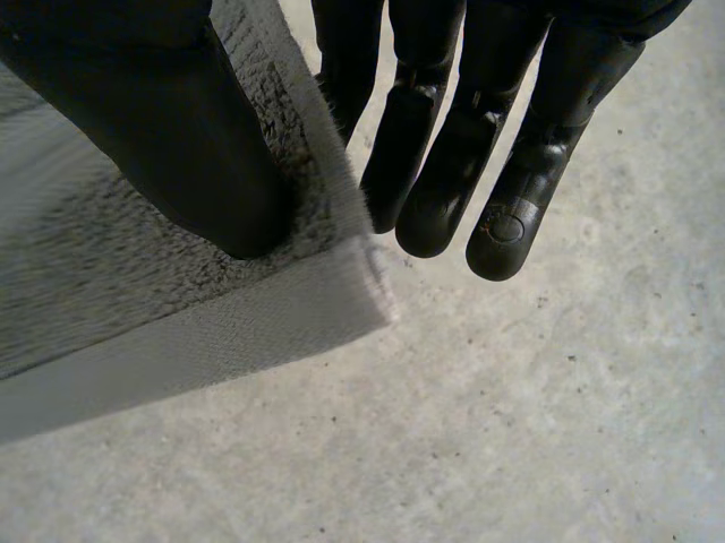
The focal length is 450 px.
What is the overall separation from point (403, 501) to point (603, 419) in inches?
13.48

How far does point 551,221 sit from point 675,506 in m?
0.513

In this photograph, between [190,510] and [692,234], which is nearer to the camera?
[190,510]

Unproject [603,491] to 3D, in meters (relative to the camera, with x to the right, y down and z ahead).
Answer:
(0.373, 0.342, 0.674)

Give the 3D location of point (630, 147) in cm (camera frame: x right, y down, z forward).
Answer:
(44.0, -19.5, 71.6)

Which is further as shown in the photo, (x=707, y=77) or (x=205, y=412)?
(x=707, y=77)

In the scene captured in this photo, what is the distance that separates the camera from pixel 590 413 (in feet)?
2.211

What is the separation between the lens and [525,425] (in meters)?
0.636

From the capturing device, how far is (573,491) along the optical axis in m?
0.657

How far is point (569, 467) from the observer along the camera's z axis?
65.6 cm

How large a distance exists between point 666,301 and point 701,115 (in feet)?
1.105

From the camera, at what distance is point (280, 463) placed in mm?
527

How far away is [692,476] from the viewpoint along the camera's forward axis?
73.2cm

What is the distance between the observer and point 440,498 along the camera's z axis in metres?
0.589

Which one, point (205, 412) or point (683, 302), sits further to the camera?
point (683, 302)

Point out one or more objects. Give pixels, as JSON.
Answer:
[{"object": "smooth woven hem", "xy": [228, 328]}]

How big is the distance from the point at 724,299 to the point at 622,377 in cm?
26.7

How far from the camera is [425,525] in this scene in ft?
1.901
